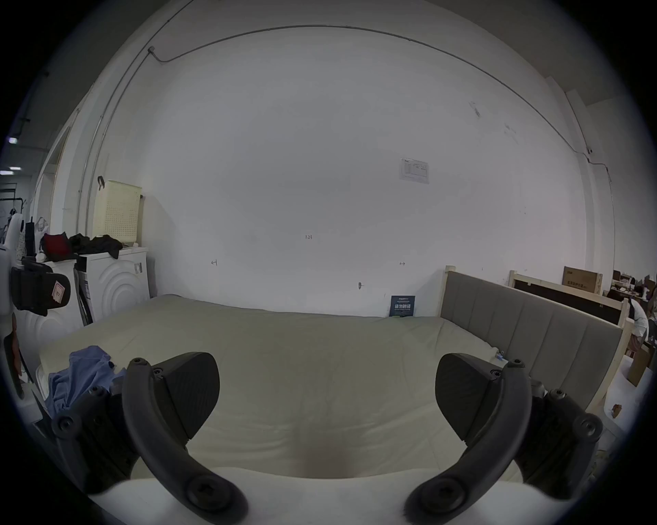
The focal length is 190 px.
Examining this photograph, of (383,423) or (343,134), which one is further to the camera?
(343,134)

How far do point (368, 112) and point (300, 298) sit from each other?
138.0cm

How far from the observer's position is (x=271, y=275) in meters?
1.185

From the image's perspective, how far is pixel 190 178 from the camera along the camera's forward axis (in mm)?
1058

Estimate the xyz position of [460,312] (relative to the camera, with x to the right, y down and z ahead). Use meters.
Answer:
(0.692, 0.258, 0.849)

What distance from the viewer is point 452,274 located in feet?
3.199

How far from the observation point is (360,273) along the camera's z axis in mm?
1230

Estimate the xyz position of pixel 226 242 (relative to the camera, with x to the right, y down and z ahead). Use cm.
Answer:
(-65.5, -13.0, 113.7)

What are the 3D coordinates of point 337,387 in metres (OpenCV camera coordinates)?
(0.028, 0.382, 0.520)

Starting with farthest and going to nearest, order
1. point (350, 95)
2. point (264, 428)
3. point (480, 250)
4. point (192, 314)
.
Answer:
point (480, 250) > point (350, 95) > point (192, 314) > point (264, 428)

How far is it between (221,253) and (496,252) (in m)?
2.195

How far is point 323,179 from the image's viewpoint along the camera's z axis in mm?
1142

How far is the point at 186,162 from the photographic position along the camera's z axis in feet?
3.401

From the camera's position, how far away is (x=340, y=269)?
3.991 ft

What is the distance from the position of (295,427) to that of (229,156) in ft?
4.736

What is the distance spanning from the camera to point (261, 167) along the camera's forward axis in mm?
1100

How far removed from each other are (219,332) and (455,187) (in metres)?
1.781

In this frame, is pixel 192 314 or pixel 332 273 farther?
pixel 332 273

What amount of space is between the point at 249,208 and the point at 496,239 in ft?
6.521

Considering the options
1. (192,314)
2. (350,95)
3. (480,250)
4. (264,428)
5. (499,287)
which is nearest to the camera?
(264,428)

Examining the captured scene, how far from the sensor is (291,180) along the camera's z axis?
1.127 metres

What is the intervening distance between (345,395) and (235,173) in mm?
1319

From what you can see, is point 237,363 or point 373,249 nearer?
point 237,363
